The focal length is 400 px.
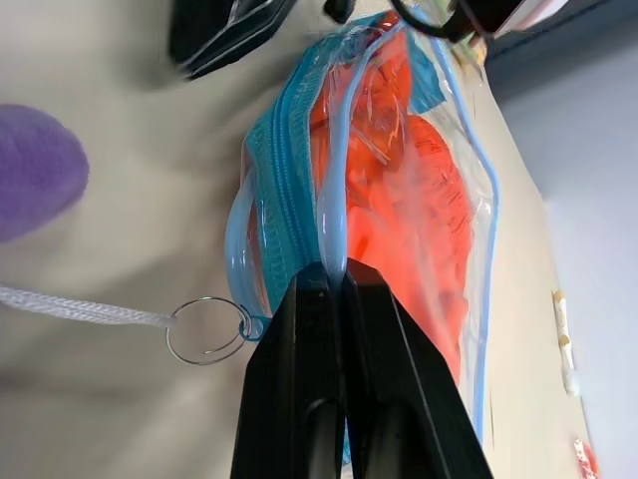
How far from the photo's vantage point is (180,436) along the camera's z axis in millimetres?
113

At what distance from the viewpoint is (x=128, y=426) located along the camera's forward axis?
10.4 cm

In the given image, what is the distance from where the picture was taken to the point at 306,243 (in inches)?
3.87

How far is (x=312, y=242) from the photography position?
97 millimetres

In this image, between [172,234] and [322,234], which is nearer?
[322,234]

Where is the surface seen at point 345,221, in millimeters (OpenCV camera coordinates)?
(8, -4, 93)

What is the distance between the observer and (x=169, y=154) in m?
0.139

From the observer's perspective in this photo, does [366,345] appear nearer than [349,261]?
Yes

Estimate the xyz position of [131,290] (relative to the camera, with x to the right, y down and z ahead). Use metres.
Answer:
(-0.053, 0.015, 0.114)

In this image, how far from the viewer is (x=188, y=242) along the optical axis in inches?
5.28

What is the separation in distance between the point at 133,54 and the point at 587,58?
1082mm

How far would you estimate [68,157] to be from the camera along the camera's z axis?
0.106 m

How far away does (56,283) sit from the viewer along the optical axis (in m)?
0.100

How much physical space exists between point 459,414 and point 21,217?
10.6 cm

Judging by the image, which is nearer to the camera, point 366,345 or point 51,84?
point 366,345

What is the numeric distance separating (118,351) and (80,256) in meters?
0.028

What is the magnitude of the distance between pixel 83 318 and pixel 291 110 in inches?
3.20
